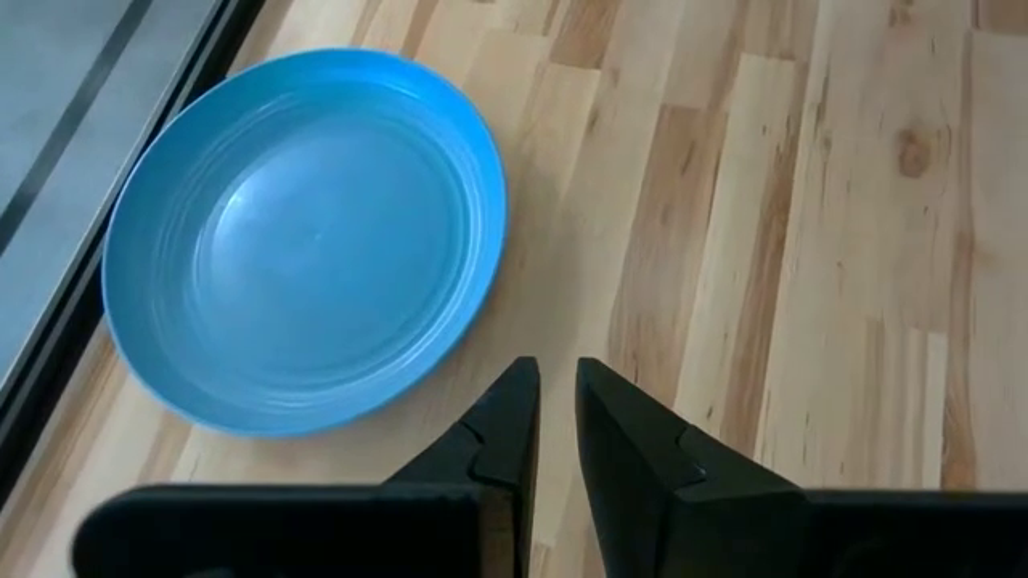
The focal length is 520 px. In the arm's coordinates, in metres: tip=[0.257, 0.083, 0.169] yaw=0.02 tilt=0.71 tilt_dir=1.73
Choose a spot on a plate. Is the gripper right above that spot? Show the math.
Plate: pixel (305, 246)
Spot straight below the gripper: (580, 445)
Offset right in the image ≈ -0.168 m
Offset up in the image ≈ 0.124 m
Image right, in the arm's axes = (cos(yaw), sin(yaw)) = (cos(0.02), sin(0.02)) = (1.000, 0.020)
Image up, in the arm's axes = (-sin(yaw), cos(yaw)) = (-0.020, 1.000)
Move = offset right × image right + offset up × image up = -0.168 × (1.000, 0.020) + 0.124 × (-0.020, 1.000) = (-0.170, 0.121) m
New position = tip + move = (0.257, 0.083) + (-0.170, 0.121) = (0.087, 0.204) m
Length of the move = √((-0.170)² + 0.121²) = 0.209 m
Lined up (within 0.02 m)? 0.209 ≥ 0.02, so no
